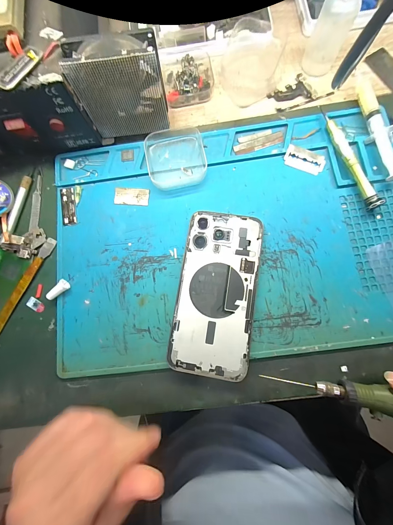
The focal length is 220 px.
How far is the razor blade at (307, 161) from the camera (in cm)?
24.5
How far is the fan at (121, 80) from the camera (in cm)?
22.2
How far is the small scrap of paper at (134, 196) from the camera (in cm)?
25.1
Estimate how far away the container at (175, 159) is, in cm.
24.8
